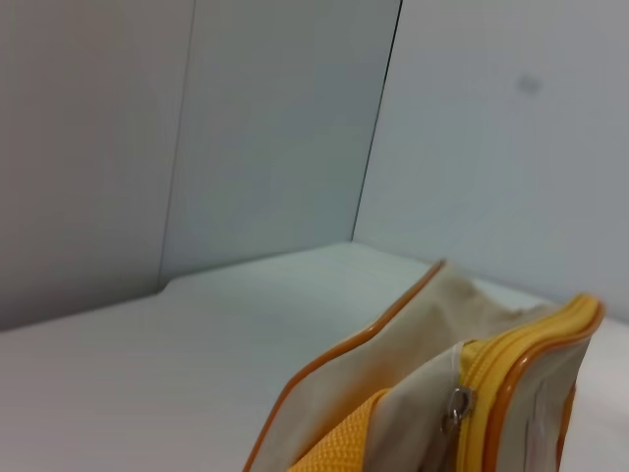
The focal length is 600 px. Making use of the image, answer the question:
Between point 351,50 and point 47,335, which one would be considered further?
point 351,50

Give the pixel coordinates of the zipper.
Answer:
(472, 378)

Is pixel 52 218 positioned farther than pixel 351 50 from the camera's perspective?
No

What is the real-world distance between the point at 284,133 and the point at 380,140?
23.8 centimetres

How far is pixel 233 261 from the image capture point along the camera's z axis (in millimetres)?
672

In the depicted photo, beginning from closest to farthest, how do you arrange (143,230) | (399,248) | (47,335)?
(47,335)
(143,230)
(399,248)

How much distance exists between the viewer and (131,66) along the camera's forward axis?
484 mm

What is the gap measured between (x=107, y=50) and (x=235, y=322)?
23.8 centimetres

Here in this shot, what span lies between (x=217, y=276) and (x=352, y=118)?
1.086ft

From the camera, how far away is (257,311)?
542mm

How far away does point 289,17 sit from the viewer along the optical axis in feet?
2.127

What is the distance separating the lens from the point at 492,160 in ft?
2.682

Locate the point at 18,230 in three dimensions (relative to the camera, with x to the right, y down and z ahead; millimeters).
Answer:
(-208, -6, 433)

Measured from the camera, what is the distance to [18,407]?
1.073 ft

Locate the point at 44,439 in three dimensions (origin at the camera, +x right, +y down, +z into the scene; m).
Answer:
(-0.132, 0.101, 0.304)

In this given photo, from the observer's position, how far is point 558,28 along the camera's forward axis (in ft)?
2.509

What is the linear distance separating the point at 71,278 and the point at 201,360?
14.1 centimetres

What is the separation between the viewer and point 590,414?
46.2cm
